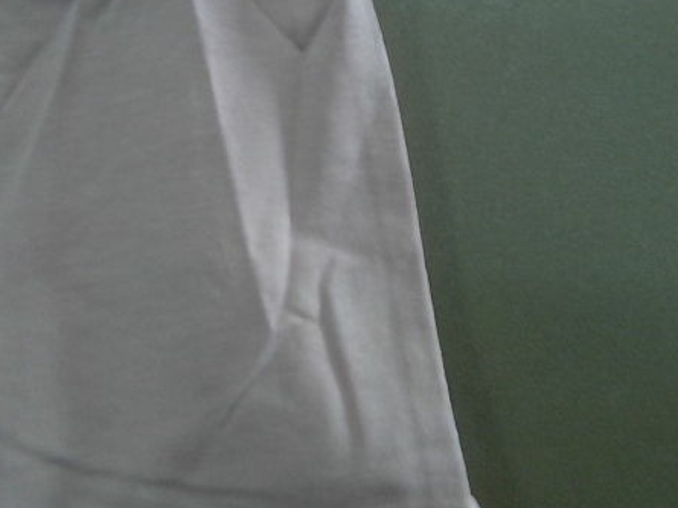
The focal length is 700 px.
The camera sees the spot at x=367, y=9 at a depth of 16 centimetres.
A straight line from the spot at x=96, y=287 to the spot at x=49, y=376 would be 2 centimetres long.
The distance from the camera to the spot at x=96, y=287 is 16 centimetres.
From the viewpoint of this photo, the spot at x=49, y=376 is 16 centimetres away.
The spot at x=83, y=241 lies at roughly 16 centimetres from the camera.
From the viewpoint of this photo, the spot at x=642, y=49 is 17 centimetres away.
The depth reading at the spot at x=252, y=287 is 16 centimetres.
